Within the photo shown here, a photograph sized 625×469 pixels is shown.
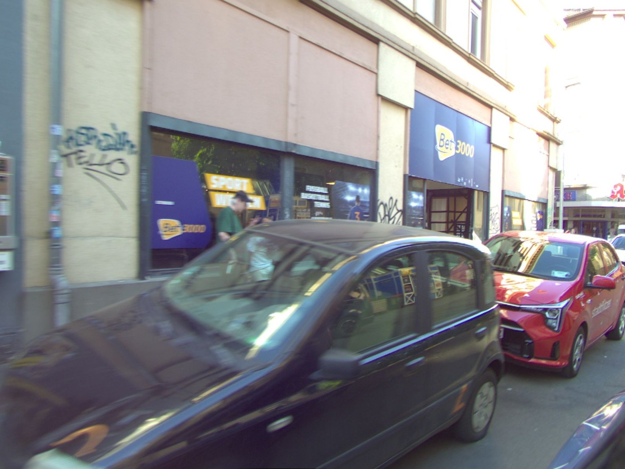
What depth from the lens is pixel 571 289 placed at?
14.4ft

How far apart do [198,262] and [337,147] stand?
485cm

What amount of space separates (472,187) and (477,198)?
2.10ft

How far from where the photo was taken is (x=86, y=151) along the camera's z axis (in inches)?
161

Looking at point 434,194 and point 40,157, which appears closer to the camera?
point 40,157

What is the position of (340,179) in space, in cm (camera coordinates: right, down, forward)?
(59, -116, 849)

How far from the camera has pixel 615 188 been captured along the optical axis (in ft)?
81.1

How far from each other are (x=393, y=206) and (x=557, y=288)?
421 cm

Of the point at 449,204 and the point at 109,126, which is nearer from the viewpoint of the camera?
the point at 109,126

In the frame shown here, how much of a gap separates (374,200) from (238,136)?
3.41m

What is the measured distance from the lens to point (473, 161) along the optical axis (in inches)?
428

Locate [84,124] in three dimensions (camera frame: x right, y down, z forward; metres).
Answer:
(-2.48, -1.15, 4.05)

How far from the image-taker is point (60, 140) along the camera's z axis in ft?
12.7

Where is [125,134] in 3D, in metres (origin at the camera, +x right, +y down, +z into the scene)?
(-2.18, -1.13, 4.37)

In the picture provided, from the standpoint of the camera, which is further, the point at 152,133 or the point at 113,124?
the point at 152,133

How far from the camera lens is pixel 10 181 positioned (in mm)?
3333

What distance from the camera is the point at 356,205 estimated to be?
7475 millimetres

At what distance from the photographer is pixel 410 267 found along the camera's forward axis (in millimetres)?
3365

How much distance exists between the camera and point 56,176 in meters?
3.76

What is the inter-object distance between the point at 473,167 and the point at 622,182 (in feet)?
65.0

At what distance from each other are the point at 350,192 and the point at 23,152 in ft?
16.9

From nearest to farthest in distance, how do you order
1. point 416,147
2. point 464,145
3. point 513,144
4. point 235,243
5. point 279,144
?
point 235,243 → point 279,144 → point 416,147 → point 464,145 → point 513,144

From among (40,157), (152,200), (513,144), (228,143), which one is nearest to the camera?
(40,157)
